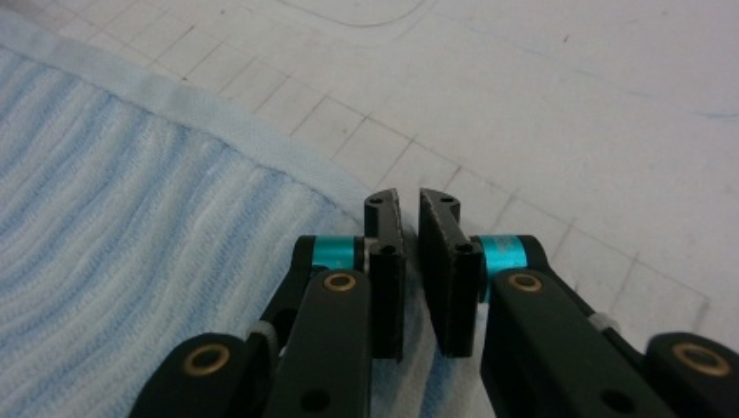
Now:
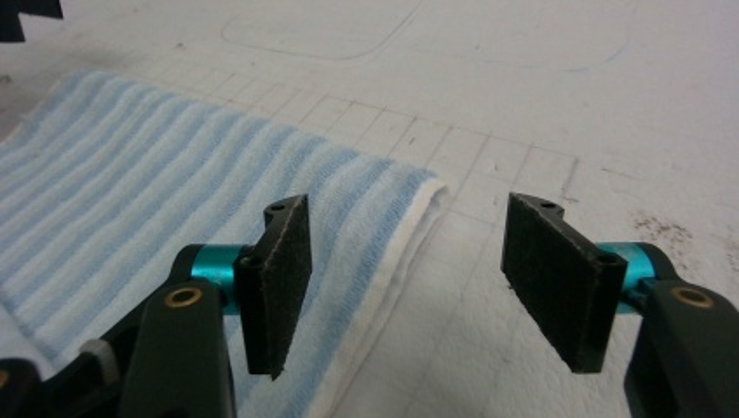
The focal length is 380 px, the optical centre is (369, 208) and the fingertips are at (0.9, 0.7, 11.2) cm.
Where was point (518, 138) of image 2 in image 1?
[616, 240]
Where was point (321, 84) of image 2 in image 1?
[322, 71]
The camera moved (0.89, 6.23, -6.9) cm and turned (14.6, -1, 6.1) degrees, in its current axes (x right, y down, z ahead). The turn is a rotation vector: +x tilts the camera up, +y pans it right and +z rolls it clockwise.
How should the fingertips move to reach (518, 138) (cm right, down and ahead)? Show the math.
Same point in image 1: (616, 240)
Lens distortion: small
With the camera's turn undone = (616, 240) rotated by (-14.6, 1, -6.1) degrees = (645, 313)
Parallax in y = 313 − 138 = 175 px
Pixels from centre = 313 − 208 = 105 px
Depth = (focal length × move down − pixels from centre × move ahead) ÷ parallax = (380 × 6.23 − 105 × (-6.9)) ÷ 175 = (2367.4 − (-724.5)) ÷ 175 = 3091.9 ÷ 175 = 17.7 cm
Right of the camera = (x − centre x) × depth ÷ focal length = (518 − 369) × 17.7 ÷ 380 = 6.9 cm
Down from the camera = (y − centre y) × depth ÷ focal length = (138 − 208) × 17.7 ÷ 380 = -3.3 cm
Offset = (right, down, depth) − fingertips = (6.9, -3.3, 17.7) − (0.9, 0.7, 11.2) = (6.0, -4.0, 6.5) cm
Between the fingers? no
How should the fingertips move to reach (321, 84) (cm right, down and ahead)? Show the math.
Same point in image 1: (322, 71)
Lens distortion: small
With the camera's turn undone = (322, 71) rotated by (-14.6, 1, -6.1) degrees = (323, 178)
Parallax in y = 178 − 84 = 94 px
Pixels from centre = 178 − 208 = -30 px
Depth = (focal length × move down − pixels from centre × move ahead) ÷ parallax = (380 × 6.23 − (-30) × (-6.9)) ÷ 94 = (2367.4 − 207) ÷ 94 = 2160.4 ÷ 94 = 23.0 cm
Right of the camera = (x − centre x) × depth ÷ focal length = (321 − 369) × 23.0 ÷ 380 = -2.9 cm
Down from the camera = (y − centre y) × depth ÷ focal length = (84 − 208) × 23.0 ÷ 380 = -7.5 cm
Offset = (right, down, depth) − fingertips = (-2.9, -7.5, 23.0) − (0.9, 0.7, 11.2) = (-3.8, -8.2, 11.8) cm
Between the fingers? no
